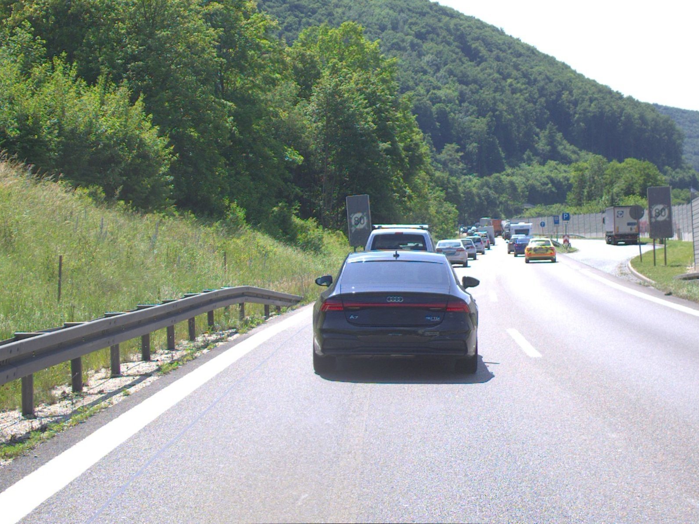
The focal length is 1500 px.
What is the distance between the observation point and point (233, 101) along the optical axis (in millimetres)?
66990

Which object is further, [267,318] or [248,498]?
[267,318]

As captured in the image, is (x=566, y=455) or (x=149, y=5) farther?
(x=149, y=5)

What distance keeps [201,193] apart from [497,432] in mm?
55315

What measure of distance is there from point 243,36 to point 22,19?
38.1 feet

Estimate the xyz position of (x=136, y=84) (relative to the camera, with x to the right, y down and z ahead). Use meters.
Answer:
(-8.30, -6.89, 58.42)

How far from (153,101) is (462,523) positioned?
165ft

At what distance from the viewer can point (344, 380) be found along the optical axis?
647 inches

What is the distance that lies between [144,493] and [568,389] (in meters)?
7.37

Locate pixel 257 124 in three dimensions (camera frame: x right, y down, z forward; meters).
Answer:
(-4.52, -6.70, 73.18)

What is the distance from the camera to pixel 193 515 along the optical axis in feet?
27.6

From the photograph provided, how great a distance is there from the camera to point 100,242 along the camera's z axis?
3337cm

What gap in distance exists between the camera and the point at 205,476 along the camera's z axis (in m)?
9.73

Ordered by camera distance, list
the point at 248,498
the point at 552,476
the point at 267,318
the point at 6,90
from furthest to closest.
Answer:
the point at 6,90
the point at 267,318
the point at 552,476
the point at 248,498

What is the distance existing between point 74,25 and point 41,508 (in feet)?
194

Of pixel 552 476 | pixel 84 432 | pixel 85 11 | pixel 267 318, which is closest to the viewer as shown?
pixel 552 476

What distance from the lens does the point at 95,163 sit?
2129 inches

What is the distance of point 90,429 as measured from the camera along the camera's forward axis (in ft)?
39.9

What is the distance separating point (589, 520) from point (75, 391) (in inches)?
357

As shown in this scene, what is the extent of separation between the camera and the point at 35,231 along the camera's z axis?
29839 millimetres

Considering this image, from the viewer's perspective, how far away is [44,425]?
1274 centimetres

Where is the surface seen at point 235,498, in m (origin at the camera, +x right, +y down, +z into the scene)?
(-0.68, 1.40, 8.91)

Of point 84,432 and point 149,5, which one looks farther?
point 149,5
